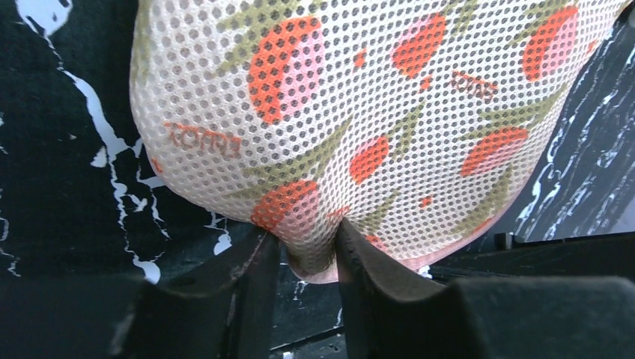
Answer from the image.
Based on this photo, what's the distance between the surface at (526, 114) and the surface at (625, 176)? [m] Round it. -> 0.47
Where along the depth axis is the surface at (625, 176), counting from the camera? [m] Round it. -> 0.45
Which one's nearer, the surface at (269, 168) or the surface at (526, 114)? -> surface at (269, 168)
